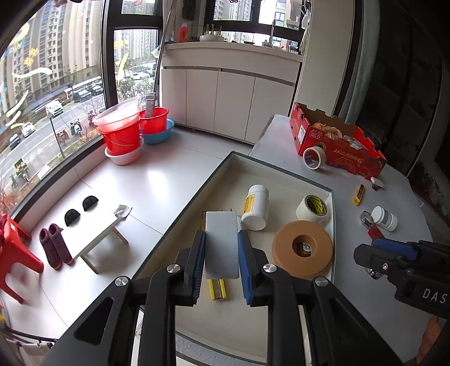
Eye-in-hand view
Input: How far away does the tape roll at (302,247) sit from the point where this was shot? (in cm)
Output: That's 20.9 centimeters.
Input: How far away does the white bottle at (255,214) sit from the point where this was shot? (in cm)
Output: That's 21.2 centimeters.
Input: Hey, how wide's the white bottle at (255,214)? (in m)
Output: Around 0.033 meters, I'd say.
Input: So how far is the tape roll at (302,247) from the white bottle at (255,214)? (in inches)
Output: That's roughly 3.3 inches.
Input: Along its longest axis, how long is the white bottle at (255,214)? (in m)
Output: 0.066 meters or so.
